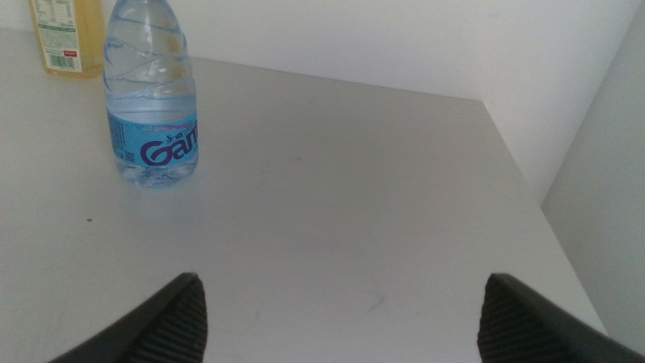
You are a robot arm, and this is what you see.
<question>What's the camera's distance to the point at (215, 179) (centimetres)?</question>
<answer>From the lens, the point at (215, 179) is about 39.8 centimetres away.</answer>
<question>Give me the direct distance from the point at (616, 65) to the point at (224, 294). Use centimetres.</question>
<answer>The vector from the point at (616, 65) to the point at (224, 294) has a length of 58.9 centimetres.</answer>
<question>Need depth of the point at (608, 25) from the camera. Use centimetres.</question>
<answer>From the viewpoint of this photo, the point at (608, 25) is 57.9 centimetres away.</answer>
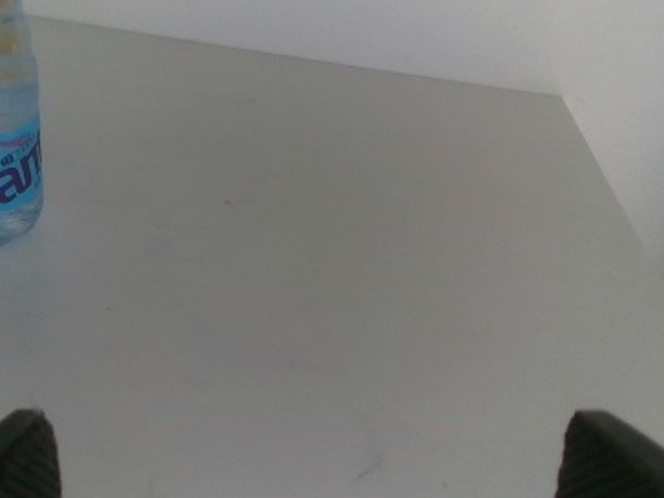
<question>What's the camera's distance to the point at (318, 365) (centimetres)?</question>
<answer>From the lens, the point at (318, 365) is about 34.1 centimetres away.</answer>
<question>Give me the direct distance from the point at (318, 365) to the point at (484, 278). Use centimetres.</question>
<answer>The vector from the point at (318, 365) to the point at (484, 278) has a length of 12.2 centimetres.</answer>
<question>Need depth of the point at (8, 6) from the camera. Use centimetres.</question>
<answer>From the viewpoint of this photo, the point at (8, 6) is 31.8 centimetres away.</answer>
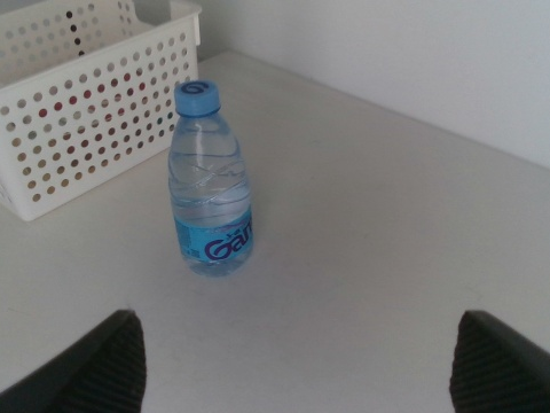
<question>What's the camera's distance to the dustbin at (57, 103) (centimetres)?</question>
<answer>From the lens, the dustbin at (57, 103) is about 47.2 centimetres away.</answer>
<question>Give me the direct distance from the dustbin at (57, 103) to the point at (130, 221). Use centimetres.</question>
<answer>The vector from the dustbin at (57, 103) to the point at (130, 221) has a length of 12.9 centimetres.</answer>
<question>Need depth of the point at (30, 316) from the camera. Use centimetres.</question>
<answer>From the viewpoint of this photo, the point at (30, 316) is 41.6 centimetres away.</answer>
